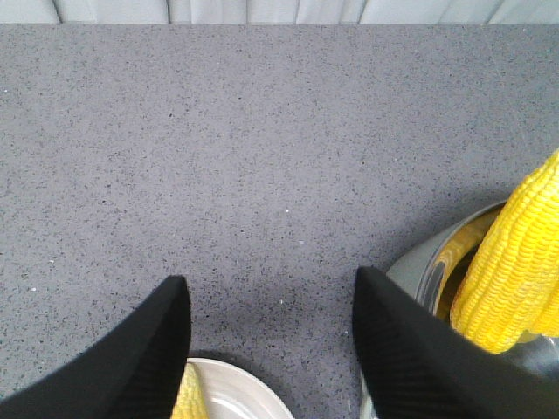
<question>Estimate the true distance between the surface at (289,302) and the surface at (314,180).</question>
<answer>13.5 centimeters.</answer>
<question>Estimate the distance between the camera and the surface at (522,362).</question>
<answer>35.7 centimeters.</answer>
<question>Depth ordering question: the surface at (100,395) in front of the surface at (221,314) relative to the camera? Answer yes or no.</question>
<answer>Yes.</answer>
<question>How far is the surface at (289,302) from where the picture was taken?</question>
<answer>40.8 centimeters.</answer>
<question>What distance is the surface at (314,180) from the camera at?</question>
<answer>46.8 centimeters.</answer>
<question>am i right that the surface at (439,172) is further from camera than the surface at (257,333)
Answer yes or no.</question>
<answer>Yes.</answer>
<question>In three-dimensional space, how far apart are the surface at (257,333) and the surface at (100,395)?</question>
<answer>34.2 centimeters.</answer>
